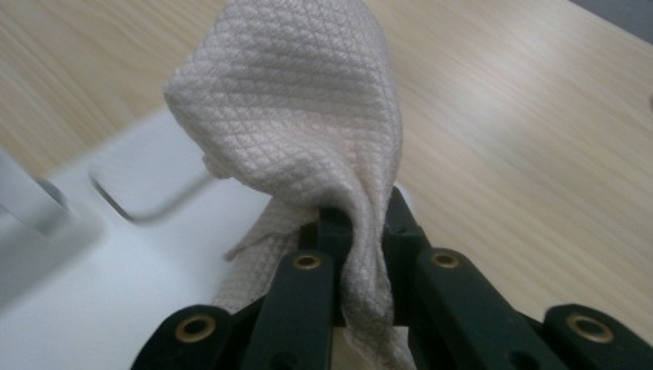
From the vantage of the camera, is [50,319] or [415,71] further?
[415,71]

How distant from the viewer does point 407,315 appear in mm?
77

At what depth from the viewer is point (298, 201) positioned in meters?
0.080

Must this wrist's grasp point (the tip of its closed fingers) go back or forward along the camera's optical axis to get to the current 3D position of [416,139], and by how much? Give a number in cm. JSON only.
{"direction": "forward", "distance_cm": 8.5}

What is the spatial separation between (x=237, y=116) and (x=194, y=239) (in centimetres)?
7.8

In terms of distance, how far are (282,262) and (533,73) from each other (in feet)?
0.860

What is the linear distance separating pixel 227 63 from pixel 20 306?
0.371 feet

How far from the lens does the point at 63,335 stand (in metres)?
0.109

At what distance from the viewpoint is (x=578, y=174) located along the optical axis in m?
0.203

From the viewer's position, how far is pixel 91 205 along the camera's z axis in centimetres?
13.0

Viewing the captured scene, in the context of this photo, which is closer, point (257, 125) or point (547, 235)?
point (257, 125)

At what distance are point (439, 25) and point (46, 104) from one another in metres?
0.263

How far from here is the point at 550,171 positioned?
0.201 m

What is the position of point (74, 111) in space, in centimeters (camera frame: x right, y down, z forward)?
(-12.9, -3.8, 17.1)

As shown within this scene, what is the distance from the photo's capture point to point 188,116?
0.222 feet

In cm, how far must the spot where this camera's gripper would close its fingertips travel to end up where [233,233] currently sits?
5.3

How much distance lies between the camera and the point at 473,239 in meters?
0.169

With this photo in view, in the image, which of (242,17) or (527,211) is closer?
(242,17)

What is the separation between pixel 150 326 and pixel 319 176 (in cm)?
8.8

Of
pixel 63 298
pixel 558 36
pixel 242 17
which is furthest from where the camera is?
pixel 558 36

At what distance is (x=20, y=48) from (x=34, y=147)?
7.2 centimetres

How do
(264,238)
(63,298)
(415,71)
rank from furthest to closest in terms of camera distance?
(415,71) > (63,298) > (264,238)

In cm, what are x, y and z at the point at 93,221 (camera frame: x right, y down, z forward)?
(-8.4, 1.3, 12.0)

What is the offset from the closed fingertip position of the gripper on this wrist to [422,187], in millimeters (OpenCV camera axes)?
(43, -5, 68)

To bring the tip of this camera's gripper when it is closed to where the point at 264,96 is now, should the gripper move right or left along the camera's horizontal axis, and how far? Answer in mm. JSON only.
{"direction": "left", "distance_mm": 22}

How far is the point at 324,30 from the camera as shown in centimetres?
6.9

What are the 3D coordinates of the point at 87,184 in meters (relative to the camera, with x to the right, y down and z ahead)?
(-0.096, 0.000, 0.133)
